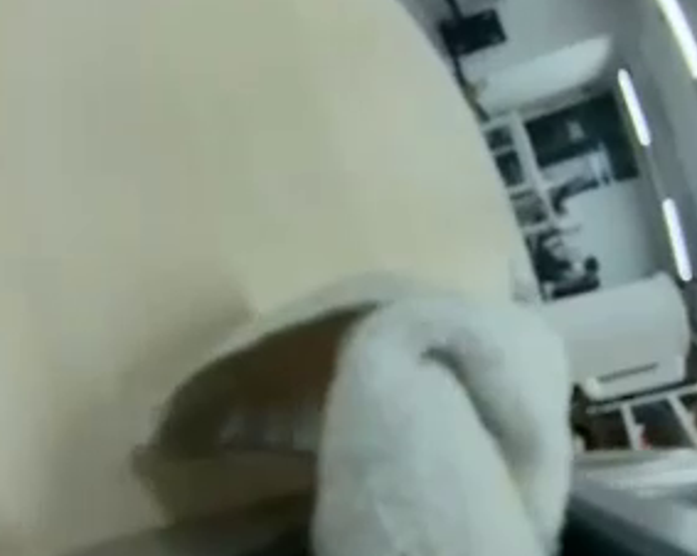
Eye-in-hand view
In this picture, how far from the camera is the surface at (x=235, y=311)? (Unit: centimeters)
15.4
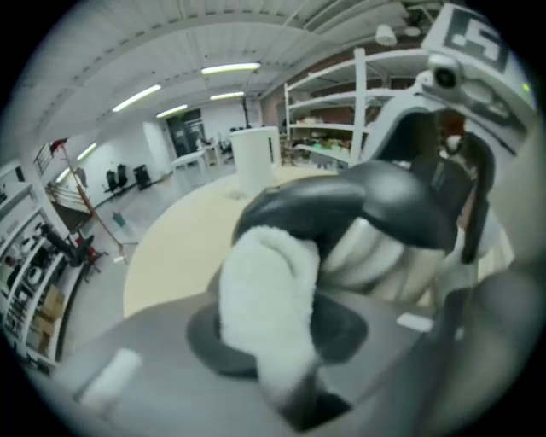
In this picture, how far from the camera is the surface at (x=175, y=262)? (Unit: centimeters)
29.4
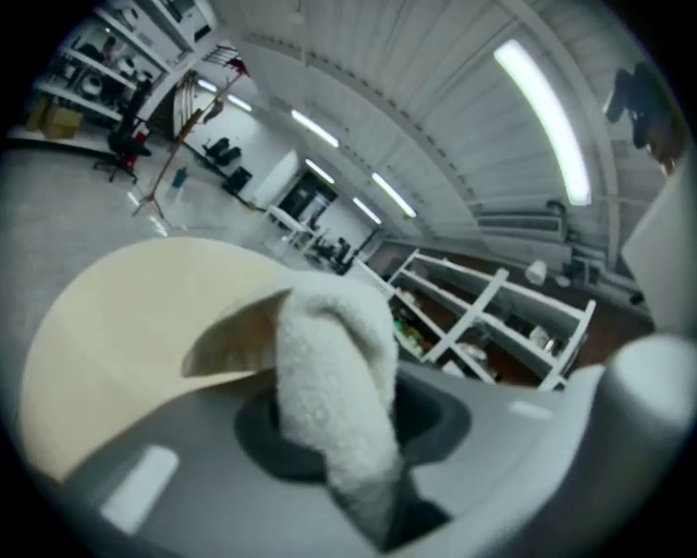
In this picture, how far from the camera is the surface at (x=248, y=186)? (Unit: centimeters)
371.0
